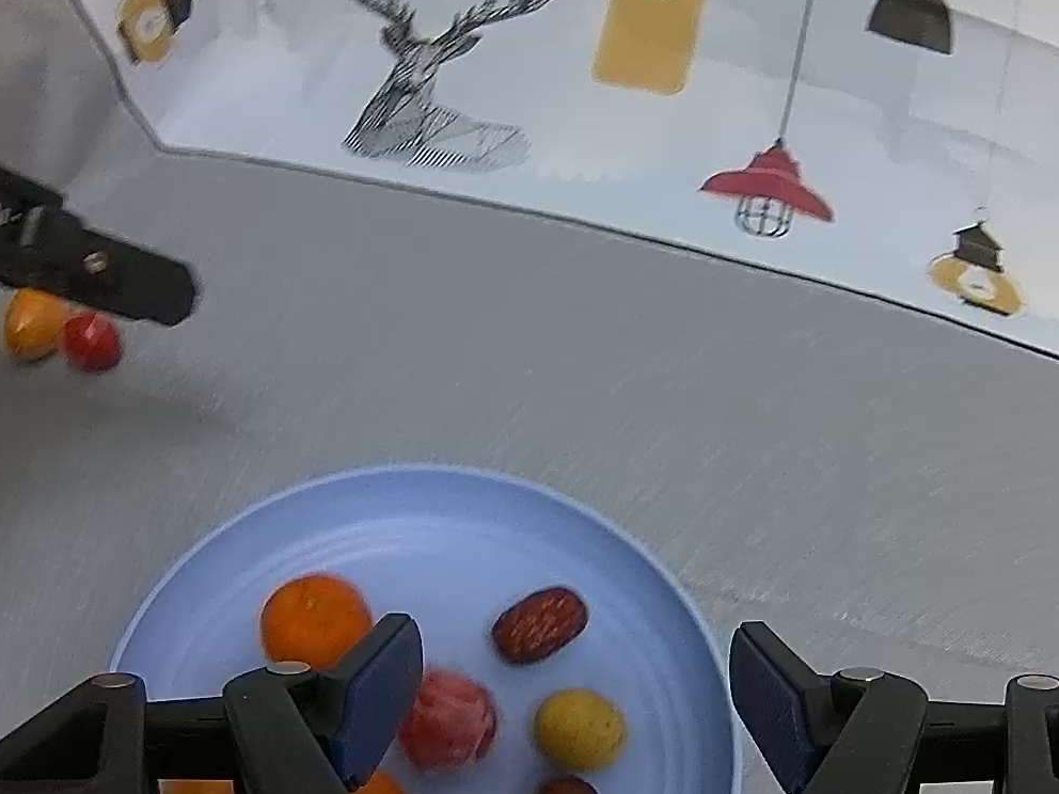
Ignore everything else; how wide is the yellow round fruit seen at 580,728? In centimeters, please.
2.9 centimeters
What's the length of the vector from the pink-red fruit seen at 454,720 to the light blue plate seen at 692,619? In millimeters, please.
82 millimeters
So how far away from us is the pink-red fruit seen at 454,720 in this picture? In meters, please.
0.219 meters
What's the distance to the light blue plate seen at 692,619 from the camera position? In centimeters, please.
24.9 centimeters
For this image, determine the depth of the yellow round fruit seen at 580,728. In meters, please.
0.227 meters
